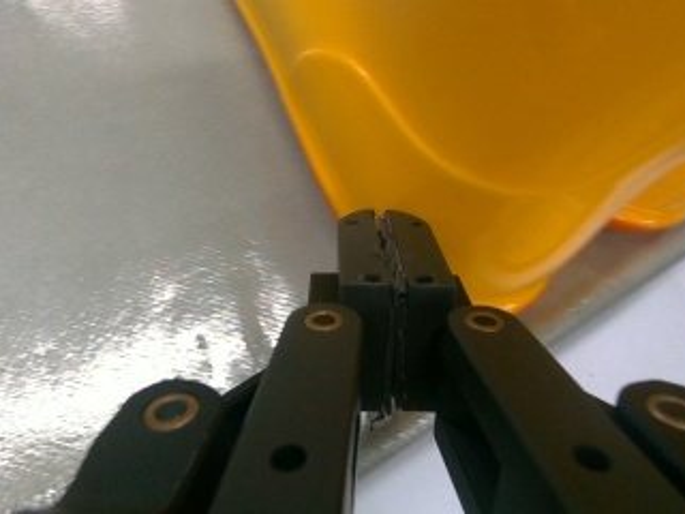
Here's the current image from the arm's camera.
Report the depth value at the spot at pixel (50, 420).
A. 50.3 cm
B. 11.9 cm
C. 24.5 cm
C
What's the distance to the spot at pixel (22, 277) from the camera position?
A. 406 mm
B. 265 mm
B
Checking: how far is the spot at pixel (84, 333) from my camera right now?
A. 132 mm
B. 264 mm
B
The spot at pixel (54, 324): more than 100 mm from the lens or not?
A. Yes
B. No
A
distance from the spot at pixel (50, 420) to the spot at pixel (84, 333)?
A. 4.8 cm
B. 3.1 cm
A
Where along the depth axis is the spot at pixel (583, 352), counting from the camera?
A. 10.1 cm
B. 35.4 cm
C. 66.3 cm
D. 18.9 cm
B
